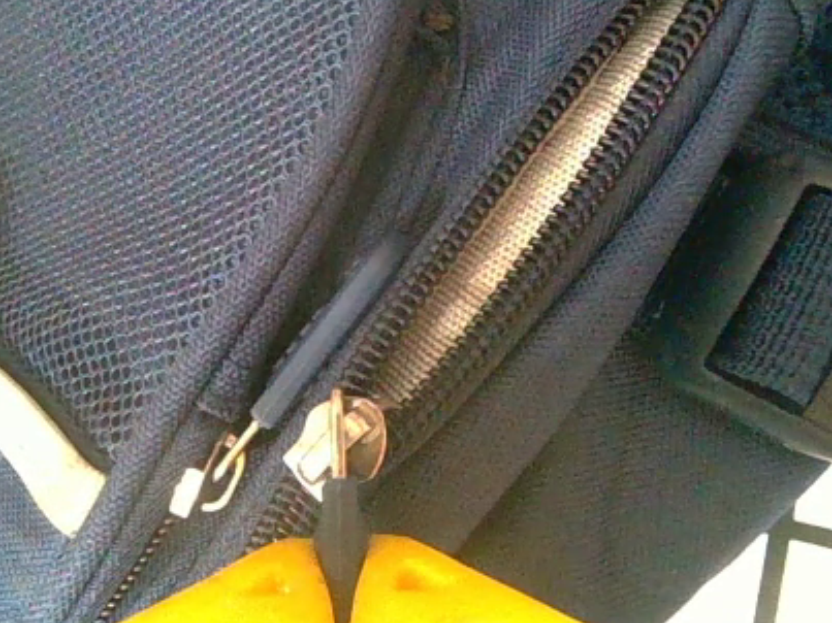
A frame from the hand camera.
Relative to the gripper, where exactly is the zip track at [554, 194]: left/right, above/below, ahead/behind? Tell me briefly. 23 mm right, 41 mm up and 17 mm forward to get there.
